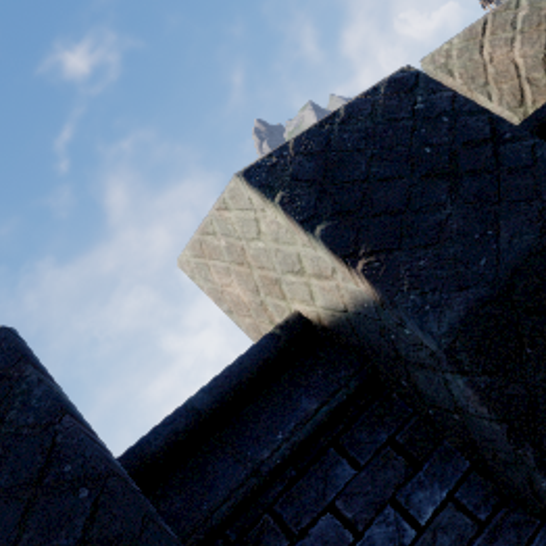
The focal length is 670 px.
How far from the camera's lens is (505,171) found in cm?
317

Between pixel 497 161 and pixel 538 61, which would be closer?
pixel 497 161

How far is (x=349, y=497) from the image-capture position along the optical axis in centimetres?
282

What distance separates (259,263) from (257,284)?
0.18 m

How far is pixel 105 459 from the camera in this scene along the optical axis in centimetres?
230

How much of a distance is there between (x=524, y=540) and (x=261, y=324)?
1.57 metres

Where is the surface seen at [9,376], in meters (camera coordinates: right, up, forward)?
(-0.93, -0.34, 2.43)

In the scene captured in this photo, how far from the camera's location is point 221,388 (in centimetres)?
305

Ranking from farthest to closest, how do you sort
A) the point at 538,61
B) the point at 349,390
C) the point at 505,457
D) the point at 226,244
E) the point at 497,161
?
the point at 538,61 → the point at 226,244 → the point at 497,161 → the point at 349,390 → the point at 505,457

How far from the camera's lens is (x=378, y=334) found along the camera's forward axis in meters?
2.89

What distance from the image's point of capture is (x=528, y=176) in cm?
316

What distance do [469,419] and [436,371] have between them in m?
0.22

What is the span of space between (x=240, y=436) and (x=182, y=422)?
25 cm

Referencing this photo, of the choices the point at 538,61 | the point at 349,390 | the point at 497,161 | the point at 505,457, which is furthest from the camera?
the point at 538,61

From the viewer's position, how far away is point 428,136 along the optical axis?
10.8 ft

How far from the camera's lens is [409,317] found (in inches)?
106

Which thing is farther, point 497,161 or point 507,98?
point 507,98

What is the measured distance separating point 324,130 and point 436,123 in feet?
1.93

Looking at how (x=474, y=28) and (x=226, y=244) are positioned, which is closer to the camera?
(x=226, y=244)

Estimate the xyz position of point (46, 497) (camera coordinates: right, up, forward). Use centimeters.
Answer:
(-71, -67, 222)

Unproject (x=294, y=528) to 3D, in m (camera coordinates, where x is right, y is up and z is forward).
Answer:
(0.08, -0.93, 2.74)

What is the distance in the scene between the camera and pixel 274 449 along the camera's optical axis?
110 inches

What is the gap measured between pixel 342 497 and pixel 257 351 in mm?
709
